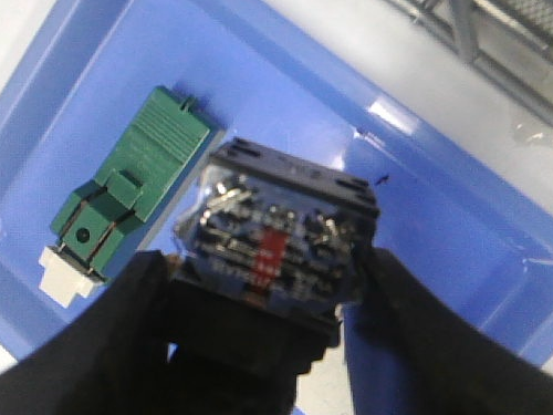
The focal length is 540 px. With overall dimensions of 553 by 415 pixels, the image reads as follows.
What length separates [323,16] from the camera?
12.27 inches

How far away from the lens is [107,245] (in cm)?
30.6

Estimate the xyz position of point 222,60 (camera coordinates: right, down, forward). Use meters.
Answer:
(-0.033, -0.090, 0.324)

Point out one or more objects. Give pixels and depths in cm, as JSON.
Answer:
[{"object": "button", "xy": [83, 236], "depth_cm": 30.8}, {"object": "blue tray", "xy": [3, 163], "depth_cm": 34.4}]

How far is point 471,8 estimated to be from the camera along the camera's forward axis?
0.23 meters

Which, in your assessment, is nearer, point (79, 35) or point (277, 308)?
point (277, 308)

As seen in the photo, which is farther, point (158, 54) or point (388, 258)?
point (158, 54)

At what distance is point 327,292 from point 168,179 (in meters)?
0.22

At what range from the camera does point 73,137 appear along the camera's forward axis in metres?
0.35

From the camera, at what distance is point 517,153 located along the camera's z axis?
11.83 inches

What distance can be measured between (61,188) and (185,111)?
11.2 cm

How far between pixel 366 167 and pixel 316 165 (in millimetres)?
192

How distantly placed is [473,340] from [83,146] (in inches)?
12.25

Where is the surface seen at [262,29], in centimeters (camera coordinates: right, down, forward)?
(-0.8, -9.8, 29.1)

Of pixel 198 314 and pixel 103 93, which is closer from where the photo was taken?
pixel 198 314

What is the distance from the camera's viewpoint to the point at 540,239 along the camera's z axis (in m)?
0.28

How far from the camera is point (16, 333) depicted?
34.9 cm

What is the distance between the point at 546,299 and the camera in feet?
0.95
